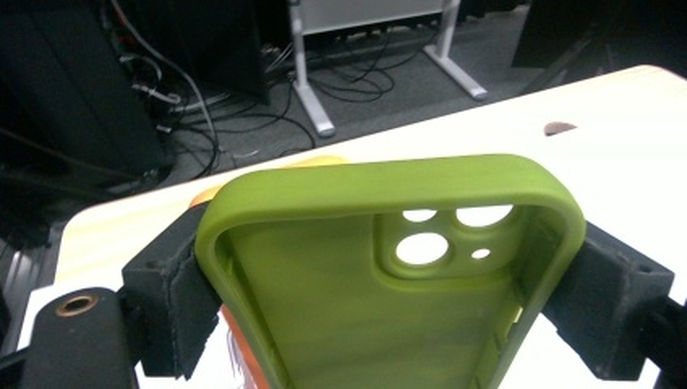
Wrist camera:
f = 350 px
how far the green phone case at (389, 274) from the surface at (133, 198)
Roughly 0.361 m

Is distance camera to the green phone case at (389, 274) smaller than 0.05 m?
No

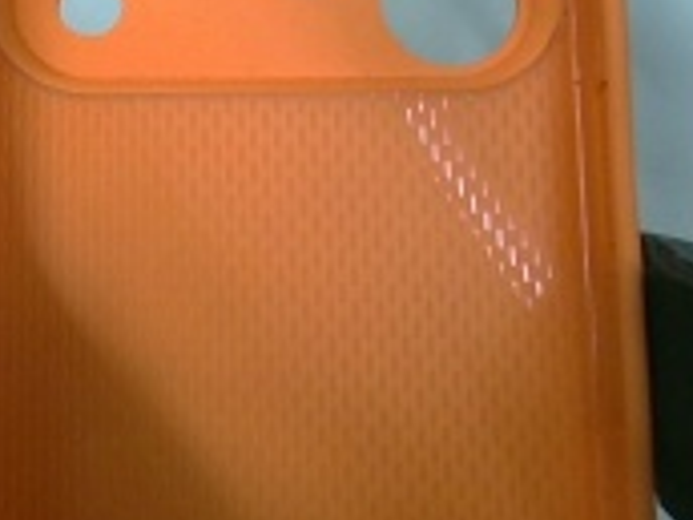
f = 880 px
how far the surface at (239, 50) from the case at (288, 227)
Roughly 0.020 m

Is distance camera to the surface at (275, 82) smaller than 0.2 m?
Yes

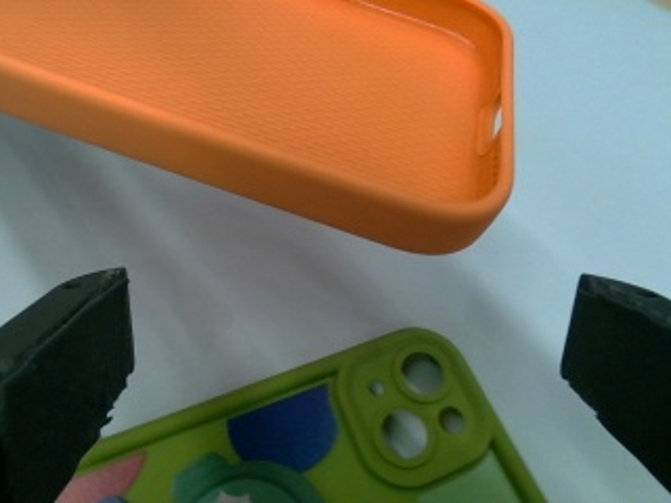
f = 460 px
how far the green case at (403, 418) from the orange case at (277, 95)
Roughly 0.093 m

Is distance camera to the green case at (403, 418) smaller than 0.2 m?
Yes

